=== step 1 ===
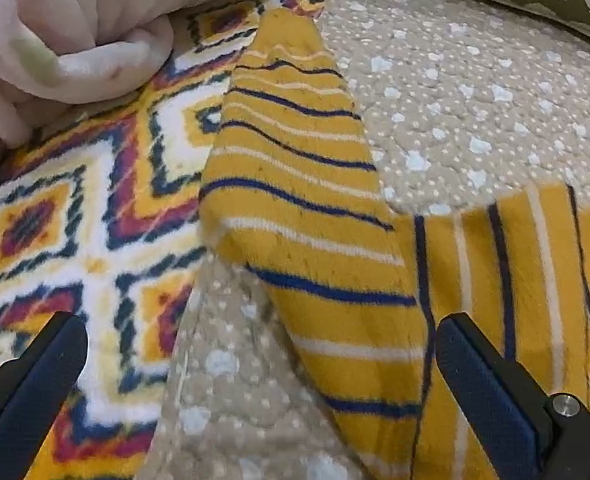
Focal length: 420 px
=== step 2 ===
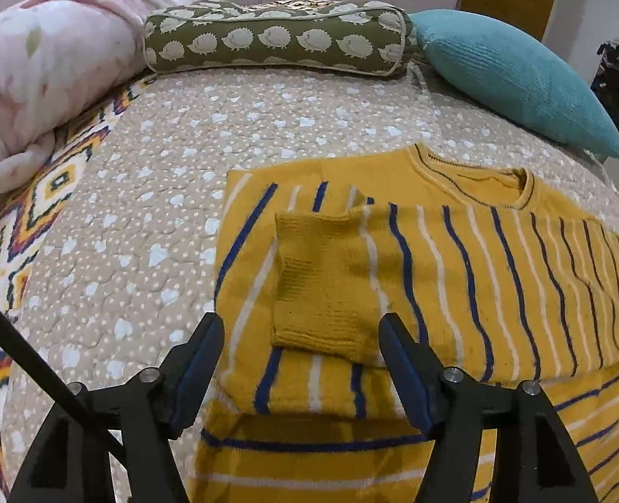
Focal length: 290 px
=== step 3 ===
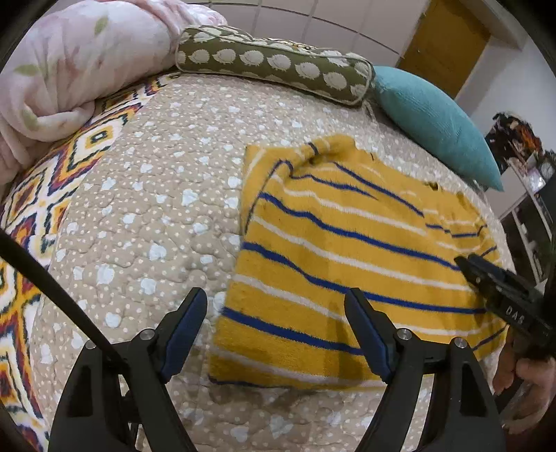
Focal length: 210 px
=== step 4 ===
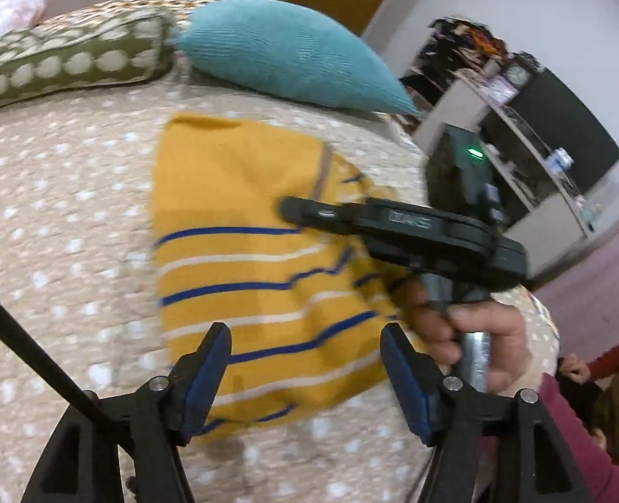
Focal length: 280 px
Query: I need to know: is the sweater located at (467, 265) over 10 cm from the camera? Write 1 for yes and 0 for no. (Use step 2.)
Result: 1
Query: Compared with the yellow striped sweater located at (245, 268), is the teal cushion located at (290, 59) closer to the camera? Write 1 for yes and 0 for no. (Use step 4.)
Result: 0
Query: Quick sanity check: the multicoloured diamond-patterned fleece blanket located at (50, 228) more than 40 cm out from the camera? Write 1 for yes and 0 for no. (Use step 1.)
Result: 0
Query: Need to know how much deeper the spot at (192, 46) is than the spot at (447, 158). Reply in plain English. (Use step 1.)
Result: My estimate is 8.3 cm.
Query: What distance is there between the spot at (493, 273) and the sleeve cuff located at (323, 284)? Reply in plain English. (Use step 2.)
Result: That's roughly 11.3 cm.
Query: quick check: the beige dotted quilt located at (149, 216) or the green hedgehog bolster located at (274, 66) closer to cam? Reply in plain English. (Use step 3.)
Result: The beige dotted quilt is closer to the camera.
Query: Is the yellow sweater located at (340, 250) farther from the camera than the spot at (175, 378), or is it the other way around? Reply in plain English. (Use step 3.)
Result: Probably the yellow sweater located at (340, 250).
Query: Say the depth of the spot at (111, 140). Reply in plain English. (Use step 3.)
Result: The spot at (111, 140) sits about 19.8 cm away.
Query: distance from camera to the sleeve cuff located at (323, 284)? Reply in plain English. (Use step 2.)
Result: It's about 15.0 cm away.
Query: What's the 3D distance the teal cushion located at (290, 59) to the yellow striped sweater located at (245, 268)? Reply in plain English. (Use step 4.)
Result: Roughly 32.7 cm in a straight line.
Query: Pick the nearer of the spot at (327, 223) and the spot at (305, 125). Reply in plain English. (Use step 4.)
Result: The spot at (327, 223) is closest.
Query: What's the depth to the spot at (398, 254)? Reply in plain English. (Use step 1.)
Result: Depth: 18.0 cm.
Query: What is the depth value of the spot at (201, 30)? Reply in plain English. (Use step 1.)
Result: It's 33.2 cm away.
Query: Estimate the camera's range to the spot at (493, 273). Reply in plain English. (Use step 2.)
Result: Estimated at 15.8 cm.
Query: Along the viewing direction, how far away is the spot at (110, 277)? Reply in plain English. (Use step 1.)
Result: Roughly 20.1 cm from the viewpoint.
